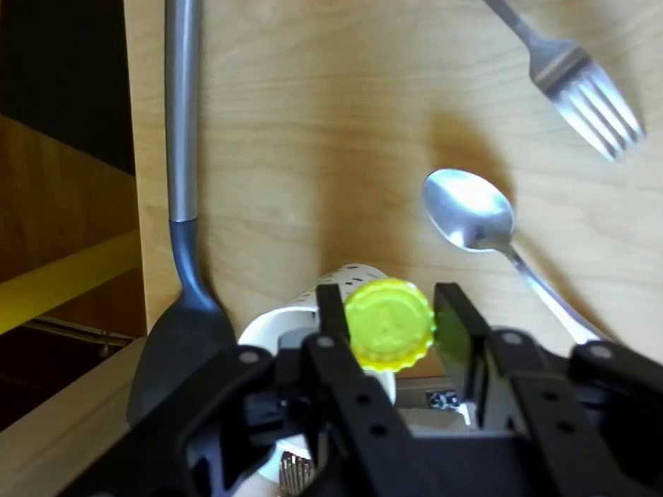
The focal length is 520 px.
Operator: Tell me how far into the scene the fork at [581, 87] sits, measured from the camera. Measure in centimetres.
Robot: 28.3
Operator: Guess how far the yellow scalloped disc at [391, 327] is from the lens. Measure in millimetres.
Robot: 169
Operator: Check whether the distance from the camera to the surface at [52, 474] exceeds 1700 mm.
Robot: nope
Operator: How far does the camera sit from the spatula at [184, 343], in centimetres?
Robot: 40.3
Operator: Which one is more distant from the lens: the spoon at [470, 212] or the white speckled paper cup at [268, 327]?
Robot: spoon
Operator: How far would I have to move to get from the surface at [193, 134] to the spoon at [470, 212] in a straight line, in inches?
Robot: 7.5
